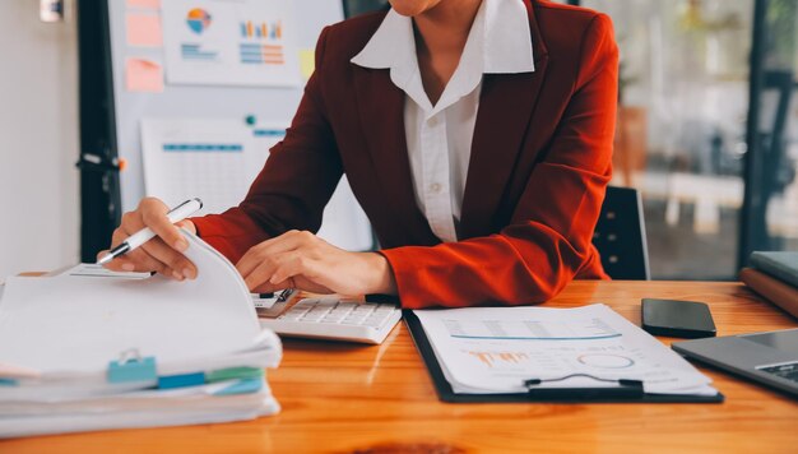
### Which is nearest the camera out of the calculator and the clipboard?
Should be the clipboard.

